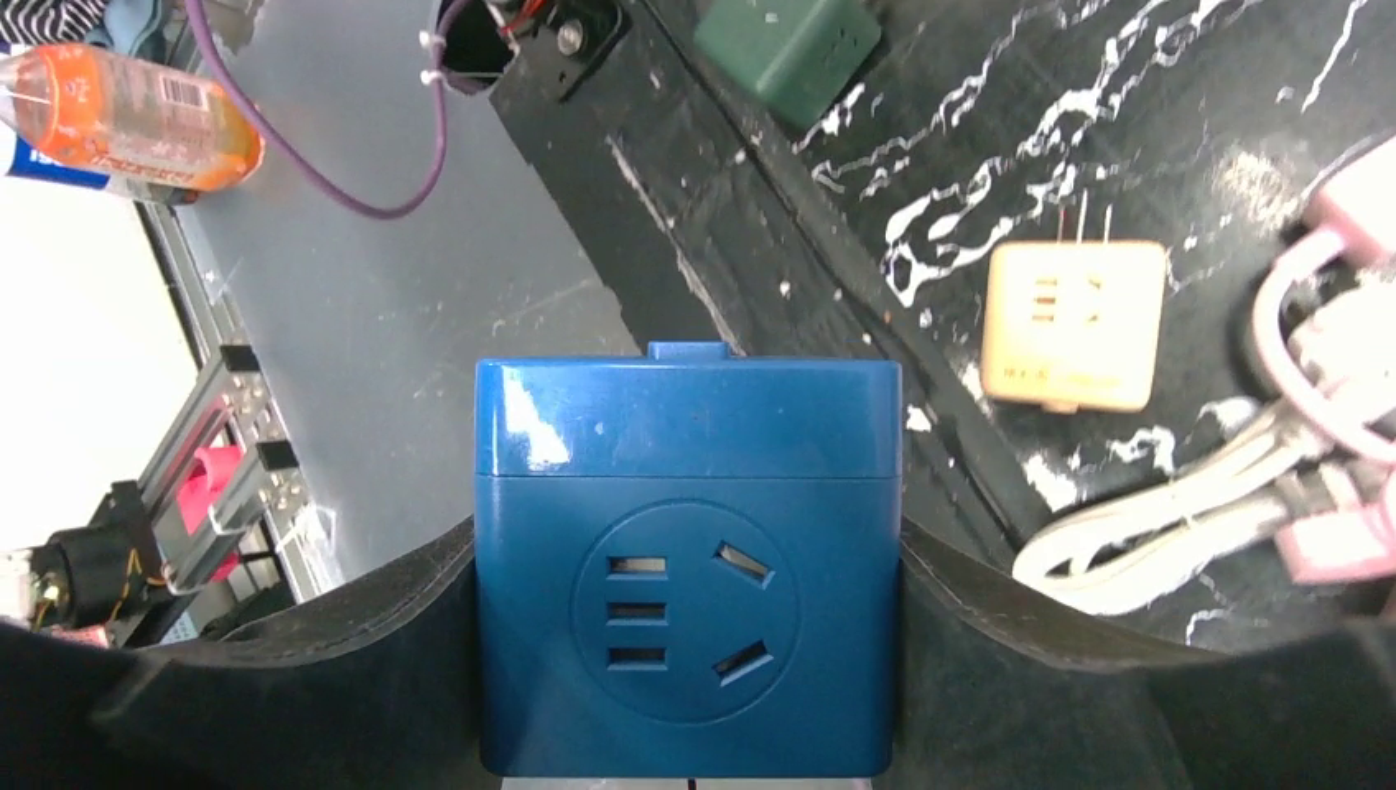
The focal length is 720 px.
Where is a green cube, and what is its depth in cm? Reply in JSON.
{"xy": [787, 45], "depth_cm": 30.5}
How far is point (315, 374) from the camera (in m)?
0.631
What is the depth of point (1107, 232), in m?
0.293
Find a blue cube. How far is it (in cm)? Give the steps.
Position in the image: (690, 468)
Opposite edges: (478, 561), (898, 561)
Span in pixels = 898 - 478 = 420 px
Real span ≈ 5.8 cm
Distance = focal length * real span / span in pixels = 720 * 5.8 / 420 = 9.9 cm
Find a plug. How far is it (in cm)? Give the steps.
Position in the image: (1074, 305)
Opposite edges: (1065, 412), (1079, 243)
Span in pixels = sqrt((1079 - 1065)^2 + (412 - 243)^2) = 170 px
Real span ≈ 6.0 cm
Distance = focal length * real span / span in pixels = 720 * 6.0 / 170 = 25.4 cm
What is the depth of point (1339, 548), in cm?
22.2
